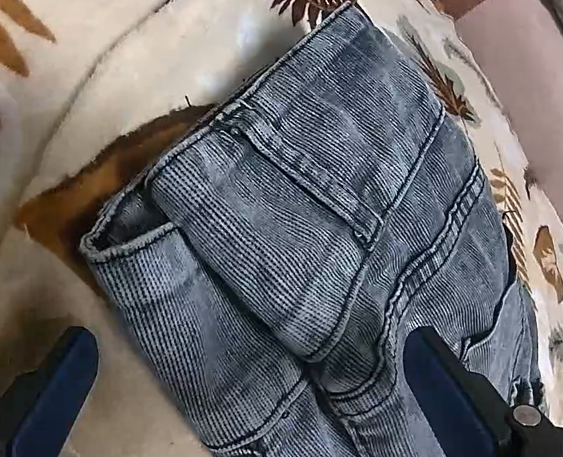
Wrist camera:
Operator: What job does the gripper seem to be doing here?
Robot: Handling or folding clothing
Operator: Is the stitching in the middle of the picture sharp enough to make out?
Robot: Yes, fairly clear
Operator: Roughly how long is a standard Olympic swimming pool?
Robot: 50 metres
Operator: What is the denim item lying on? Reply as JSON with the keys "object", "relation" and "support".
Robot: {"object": "denim item", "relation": "on", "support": "patterned cream fabric"}
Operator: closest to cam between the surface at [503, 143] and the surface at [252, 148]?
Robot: surface at [252, 148]
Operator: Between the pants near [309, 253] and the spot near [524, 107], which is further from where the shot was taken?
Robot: spot near [524, 107]
